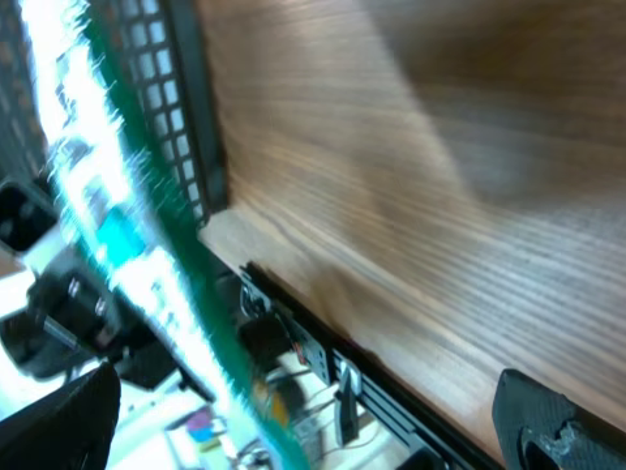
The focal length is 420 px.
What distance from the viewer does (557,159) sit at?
0.708 ft

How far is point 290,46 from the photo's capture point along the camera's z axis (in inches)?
14.72

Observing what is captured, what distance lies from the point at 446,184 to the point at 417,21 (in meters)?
0.103

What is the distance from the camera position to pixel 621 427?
0.241 m

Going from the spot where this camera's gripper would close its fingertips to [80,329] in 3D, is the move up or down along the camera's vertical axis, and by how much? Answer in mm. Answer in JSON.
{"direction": "down", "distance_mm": 31}

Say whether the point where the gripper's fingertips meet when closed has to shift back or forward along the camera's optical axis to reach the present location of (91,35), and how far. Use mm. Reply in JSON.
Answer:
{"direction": "forward", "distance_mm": 48}

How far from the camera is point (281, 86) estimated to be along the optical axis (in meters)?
0.411

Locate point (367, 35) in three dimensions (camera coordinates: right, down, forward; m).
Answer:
(0.038, -0.138, 0.293)

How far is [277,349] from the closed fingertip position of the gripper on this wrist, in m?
0.466

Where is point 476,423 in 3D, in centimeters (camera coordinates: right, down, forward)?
(13.5, 15.6, 35.0)

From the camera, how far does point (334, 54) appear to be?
1.080ft

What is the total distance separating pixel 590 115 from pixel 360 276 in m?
0.254

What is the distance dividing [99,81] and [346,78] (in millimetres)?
220

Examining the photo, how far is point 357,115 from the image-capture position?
1.089 ft

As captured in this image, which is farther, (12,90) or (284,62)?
(12,90)

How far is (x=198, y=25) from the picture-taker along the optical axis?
1.700 ft

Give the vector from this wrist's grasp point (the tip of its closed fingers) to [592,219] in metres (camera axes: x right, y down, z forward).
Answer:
(0.142, -0.042, 0.117)

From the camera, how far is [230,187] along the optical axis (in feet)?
2.087

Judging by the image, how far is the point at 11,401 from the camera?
231.4 cm

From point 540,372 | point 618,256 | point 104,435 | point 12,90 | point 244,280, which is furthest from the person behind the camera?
point 244,280

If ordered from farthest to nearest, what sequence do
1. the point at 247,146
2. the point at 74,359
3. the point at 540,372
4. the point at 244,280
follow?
the point at 244,280 > the point at 247,146 > the point at 74,359 > the point at 540,372

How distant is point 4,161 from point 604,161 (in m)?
0.522

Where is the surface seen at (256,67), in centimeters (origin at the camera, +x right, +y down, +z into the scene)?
(-5.9, -17.5, 43.8)

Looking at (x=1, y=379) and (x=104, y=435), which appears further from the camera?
(x=1, y=379)

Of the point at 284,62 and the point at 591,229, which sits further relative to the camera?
the point at 284,62

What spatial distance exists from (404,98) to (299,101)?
13.6 cm

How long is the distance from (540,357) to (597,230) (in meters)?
0.098
